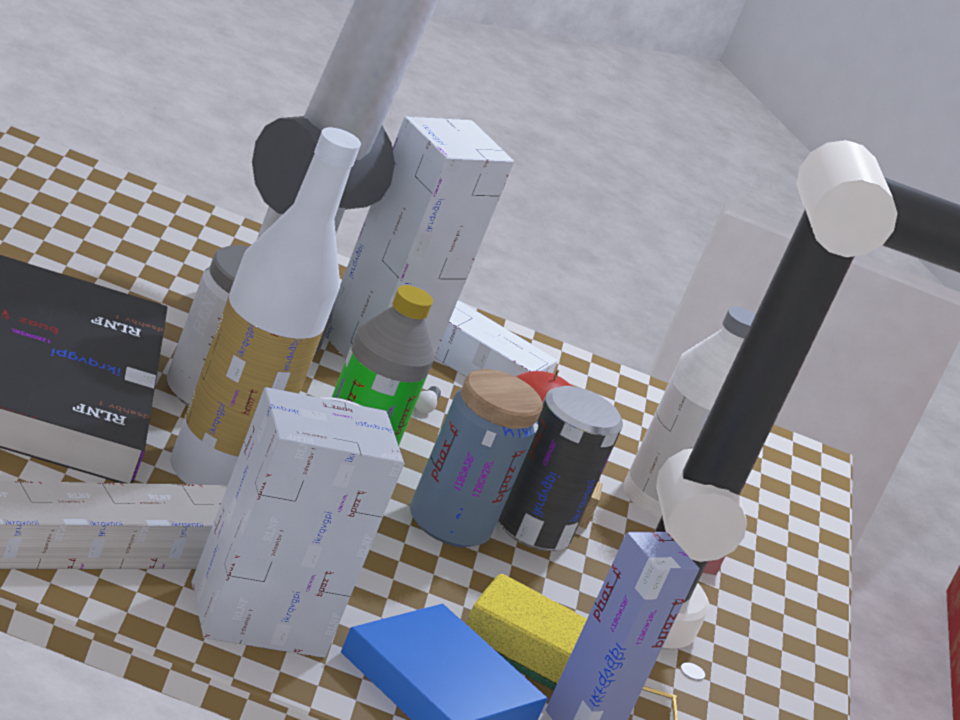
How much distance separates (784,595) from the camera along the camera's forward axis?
2318 mm

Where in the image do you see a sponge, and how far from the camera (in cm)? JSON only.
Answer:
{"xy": [526, 629], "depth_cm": 206.0}

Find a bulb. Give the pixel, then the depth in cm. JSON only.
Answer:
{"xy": [428, 400], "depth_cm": 235.4}

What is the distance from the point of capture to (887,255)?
5126 millimetres

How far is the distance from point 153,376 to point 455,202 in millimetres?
309

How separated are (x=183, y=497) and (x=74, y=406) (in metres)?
0.130

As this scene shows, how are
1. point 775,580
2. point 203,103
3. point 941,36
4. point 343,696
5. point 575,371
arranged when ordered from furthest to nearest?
1. point 941,36
2. point 203,103
3. point 575,371
4. point 775,580
5. point 343,696

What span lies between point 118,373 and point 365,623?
1.031 feet

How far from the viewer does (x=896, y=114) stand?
206.44 inches

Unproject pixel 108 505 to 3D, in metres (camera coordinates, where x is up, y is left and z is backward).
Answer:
(-0.104, 0.267, -1.993)

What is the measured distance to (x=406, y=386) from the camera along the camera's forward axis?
2.208m

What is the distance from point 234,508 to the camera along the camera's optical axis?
6.412 ft

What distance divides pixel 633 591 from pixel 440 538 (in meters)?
0.266

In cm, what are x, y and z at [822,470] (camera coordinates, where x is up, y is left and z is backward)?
(-10.1, -31.4, -254.4)

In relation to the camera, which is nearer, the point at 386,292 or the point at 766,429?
the point at 766,429

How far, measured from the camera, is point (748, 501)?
2.440 meters

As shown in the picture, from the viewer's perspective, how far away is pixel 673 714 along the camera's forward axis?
6.873 feet

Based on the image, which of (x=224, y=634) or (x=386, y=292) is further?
(x=386, y=292)

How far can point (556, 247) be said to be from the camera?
4.626 meters
